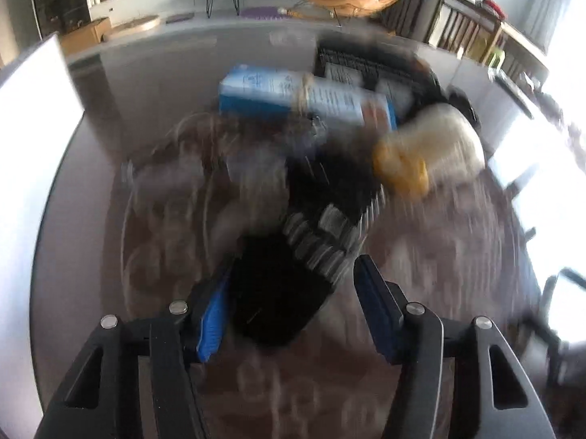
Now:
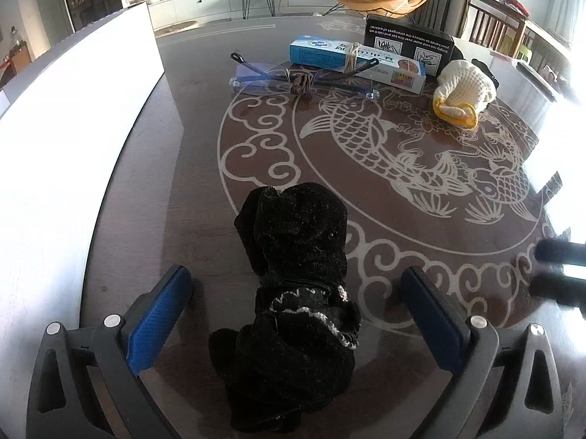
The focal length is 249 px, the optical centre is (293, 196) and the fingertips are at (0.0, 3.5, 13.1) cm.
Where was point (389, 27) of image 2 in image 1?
[345, 51]
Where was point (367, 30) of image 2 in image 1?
[318, 52]
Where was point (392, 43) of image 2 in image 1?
[349, 71]
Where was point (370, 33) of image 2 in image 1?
[321, 57]
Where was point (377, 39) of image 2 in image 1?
[330, 67]
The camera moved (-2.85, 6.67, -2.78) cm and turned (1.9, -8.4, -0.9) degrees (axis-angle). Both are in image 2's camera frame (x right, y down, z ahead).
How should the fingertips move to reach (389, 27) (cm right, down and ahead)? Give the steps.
Match in image 1: (345, 51)
Lens distortion: too large to triangulate
Depth by eye ≈ 21.4 cm
Right of the camera ≈ 10.7 cm
Down from the camera ≈ -18.7 cm
From the fingertips = (right, down, depth) - fingertips = (10.7, -18.7, 21.4) - (0.0, 3.5, 13.1) = (10.7, -22.2, 8.3) cm
Between the fingers? no
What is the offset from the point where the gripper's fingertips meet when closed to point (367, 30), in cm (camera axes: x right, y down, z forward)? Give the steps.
Match in image 1: (318, 52)
Lens distortion: too large to triangulate
Depth by eye ≈ 22.6 cm
Right of the camera ≈ 8.3 cm
Down from the camera ≈ -18.8 cm
From the fingertips = (right, down, depth) - fingertips = (8.3, -18.8, 22.6) - (0.0, 3.5, 13.1) = (8.3, -22.3, 9.5) cm
Between the fingers? no
